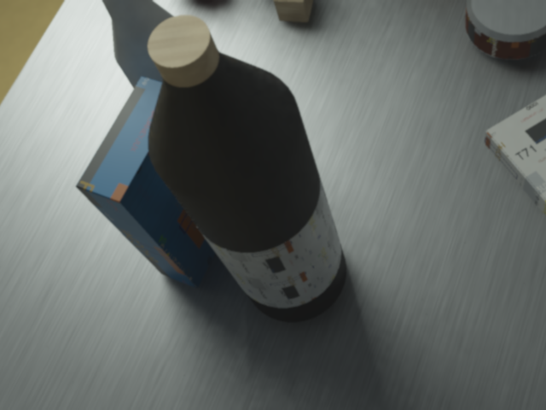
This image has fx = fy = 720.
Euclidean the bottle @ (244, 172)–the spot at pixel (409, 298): 25.6 cm
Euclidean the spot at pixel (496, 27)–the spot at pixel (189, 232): 32.3 cm
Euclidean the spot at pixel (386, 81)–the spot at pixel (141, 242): 28.0 cm
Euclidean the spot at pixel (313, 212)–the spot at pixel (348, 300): 15.6 cm
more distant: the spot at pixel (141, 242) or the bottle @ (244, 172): the spot at pixel (141, 242)
